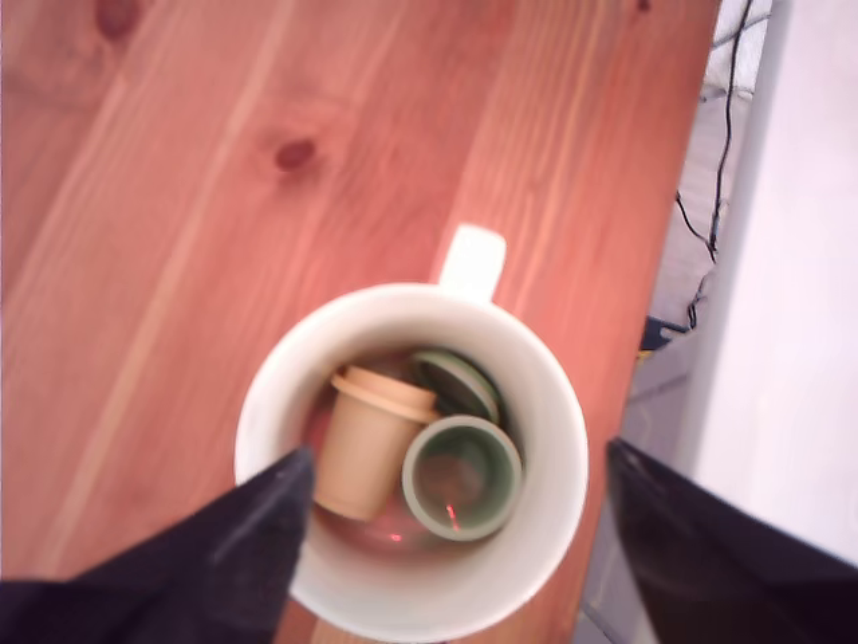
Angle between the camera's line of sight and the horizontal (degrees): 77
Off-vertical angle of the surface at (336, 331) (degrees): 6
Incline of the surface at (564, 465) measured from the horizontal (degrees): 78
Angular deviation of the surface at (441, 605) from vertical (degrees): 8
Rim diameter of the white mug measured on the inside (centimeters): 7.6
